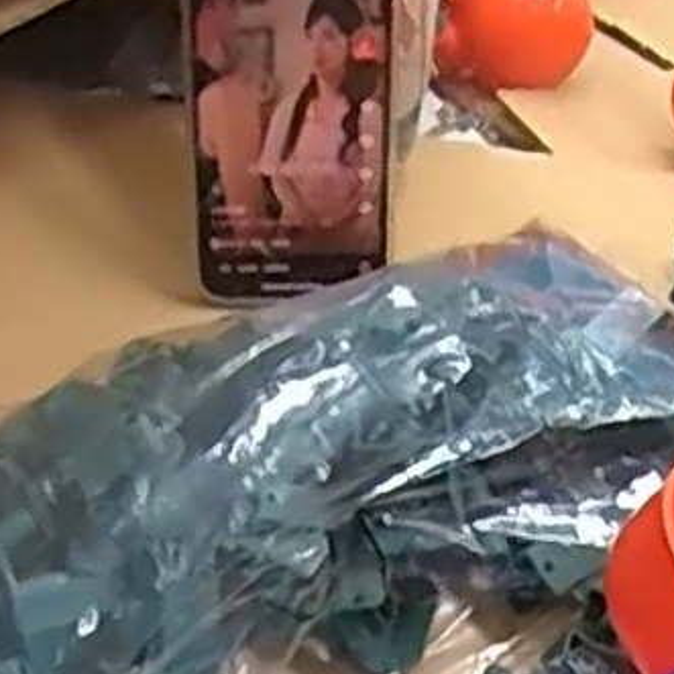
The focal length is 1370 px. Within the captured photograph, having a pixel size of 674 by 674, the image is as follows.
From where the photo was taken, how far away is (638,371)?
1.265 feet

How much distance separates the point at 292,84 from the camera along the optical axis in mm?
487

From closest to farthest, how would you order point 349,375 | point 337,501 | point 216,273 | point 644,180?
point 337,501, point 349,375, point 216,273, point 644,180

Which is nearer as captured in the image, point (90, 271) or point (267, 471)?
point (267, 471)

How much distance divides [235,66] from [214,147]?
2.9 centimetres

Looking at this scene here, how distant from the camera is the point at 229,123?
493mm

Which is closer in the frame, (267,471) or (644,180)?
(267,471)

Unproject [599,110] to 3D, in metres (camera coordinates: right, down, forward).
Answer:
(0.124, -0.106, 0.659)

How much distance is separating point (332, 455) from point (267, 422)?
2.1cm

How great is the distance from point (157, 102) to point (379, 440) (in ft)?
0.92

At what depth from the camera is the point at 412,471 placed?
1.146ft

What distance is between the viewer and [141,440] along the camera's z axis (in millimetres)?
370

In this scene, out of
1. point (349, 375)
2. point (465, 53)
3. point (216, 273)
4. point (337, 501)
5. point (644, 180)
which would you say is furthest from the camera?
point (465, 53)

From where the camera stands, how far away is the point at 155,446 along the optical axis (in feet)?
1.21

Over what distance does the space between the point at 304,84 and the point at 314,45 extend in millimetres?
14

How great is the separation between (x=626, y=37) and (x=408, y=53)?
0.714 ft

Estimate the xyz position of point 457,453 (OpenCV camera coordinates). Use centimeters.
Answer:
(3.1, 3.0, 35.3)

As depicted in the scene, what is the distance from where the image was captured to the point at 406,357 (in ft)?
1.28

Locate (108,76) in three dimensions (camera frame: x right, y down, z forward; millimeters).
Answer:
(-101, -115, 617)

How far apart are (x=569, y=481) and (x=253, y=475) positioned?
0.09m

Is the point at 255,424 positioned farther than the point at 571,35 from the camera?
No

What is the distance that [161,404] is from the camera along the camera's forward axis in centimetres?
37.8

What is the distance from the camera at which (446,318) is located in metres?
0.40
